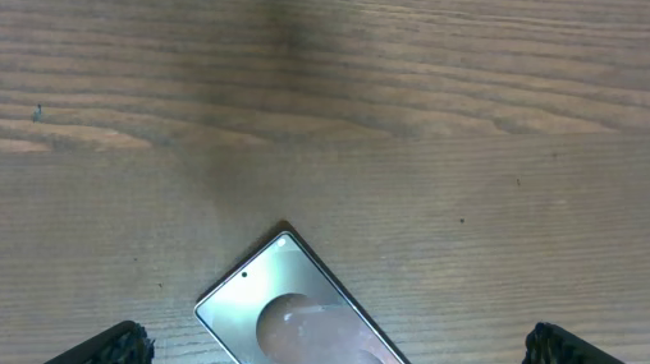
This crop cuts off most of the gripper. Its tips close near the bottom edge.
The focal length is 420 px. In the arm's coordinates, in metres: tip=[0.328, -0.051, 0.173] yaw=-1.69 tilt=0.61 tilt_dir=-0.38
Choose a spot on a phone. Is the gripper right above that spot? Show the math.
Phone: pixel (279, 313)
Going straight down, the gripper lands at: (290, 288)
Gap right in the image ≈ -0.006 m
Gap up in the image ≈ -0.015 m
Image right, in the arm's axes = (cos(yaw), sin(yaw)) = (cos(-1.69), sin(-1.69)) = (-0.119, -0.993)
Image up, in the arm's axes = (-sin(yaw), cos(yaw)) = (0.993, -0.119)
Move = gap right × image right + gap up × image up = -0.006 × (-0.119, -0.993) + (-0.015) × (0.993, -0.119) = (-0.014, 0.008) m
Target = tip + move = (0.328, -0.051) + (-0.014, 0.008) = (0.314, -0.043) m
Distance to move = √((-0.014)² + 0.008²) = 0.016 m
Lined up (within 0.02 m)? 0.016 < 0.02, so yes
